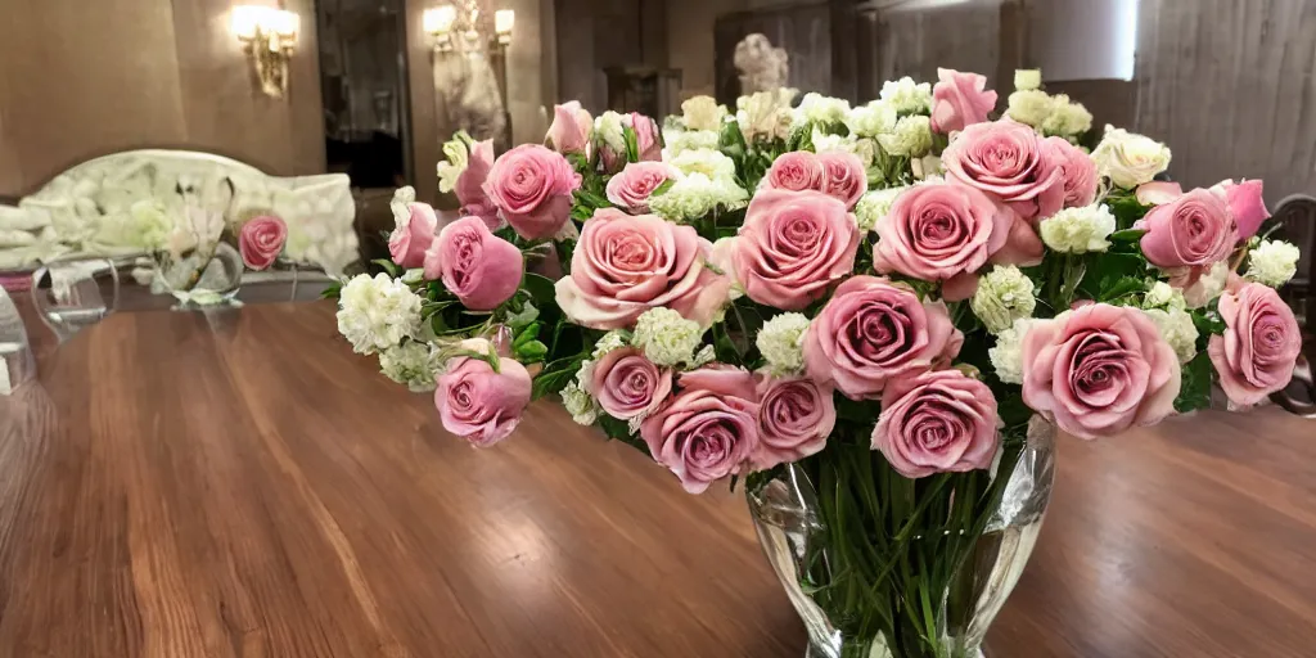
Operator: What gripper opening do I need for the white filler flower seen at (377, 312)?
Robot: roughly 4.4 centimeters
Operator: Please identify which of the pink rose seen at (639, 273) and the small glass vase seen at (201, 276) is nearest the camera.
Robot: the pink rose
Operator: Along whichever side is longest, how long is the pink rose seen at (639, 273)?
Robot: roughly 8.5 centimeters
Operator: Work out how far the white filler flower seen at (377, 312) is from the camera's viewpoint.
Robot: roughly 80.6 centimeters
